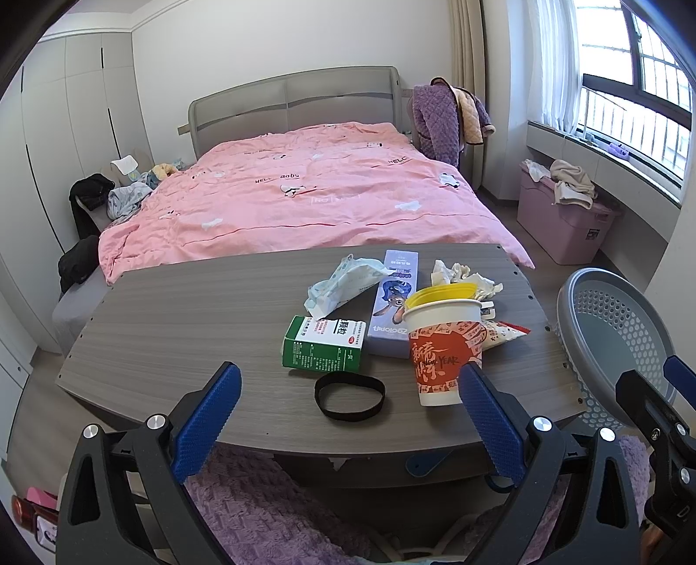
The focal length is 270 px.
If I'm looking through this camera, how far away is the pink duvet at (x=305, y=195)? About 83.1cm
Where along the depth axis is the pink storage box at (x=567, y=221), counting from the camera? About 113.4cm
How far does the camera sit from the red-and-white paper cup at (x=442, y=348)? About 18.9cm
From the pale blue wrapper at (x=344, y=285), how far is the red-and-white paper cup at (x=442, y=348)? About 14.4cm
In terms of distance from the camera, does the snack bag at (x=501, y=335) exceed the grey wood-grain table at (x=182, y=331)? No
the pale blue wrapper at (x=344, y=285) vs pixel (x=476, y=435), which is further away The pale blue wrapper at (x=344, y=285)
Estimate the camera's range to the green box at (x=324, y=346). About 25.1cm
